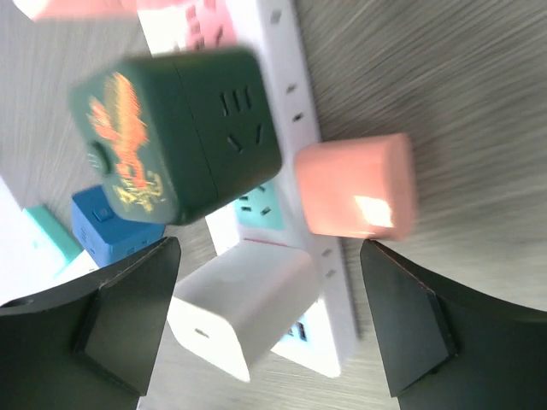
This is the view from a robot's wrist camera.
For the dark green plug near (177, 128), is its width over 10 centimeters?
No.

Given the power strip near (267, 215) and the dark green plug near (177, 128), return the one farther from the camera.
power strip

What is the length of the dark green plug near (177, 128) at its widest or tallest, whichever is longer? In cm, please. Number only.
7.6

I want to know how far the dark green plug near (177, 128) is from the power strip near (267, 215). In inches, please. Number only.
3.1

